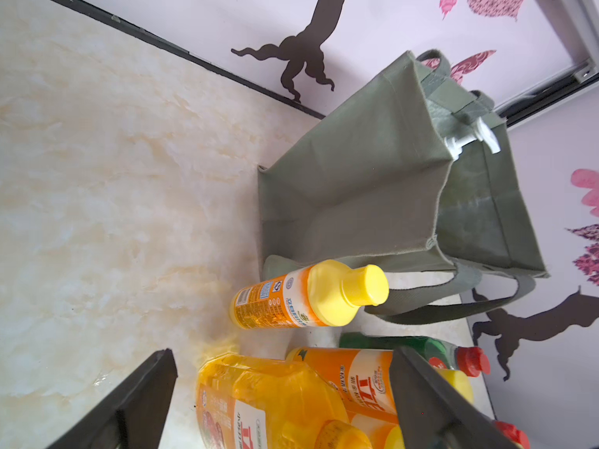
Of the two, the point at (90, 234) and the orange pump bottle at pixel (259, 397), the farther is the point at (90, 234).
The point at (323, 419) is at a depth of 7.2 inches.
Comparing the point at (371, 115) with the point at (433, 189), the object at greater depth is the point at (371, 115).
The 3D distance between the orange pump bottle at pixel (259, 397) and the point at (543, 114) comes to 38.0 inches.
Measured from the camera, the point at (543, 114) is 29.4 inches away.
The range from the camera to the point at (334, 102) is 26.6 inches.
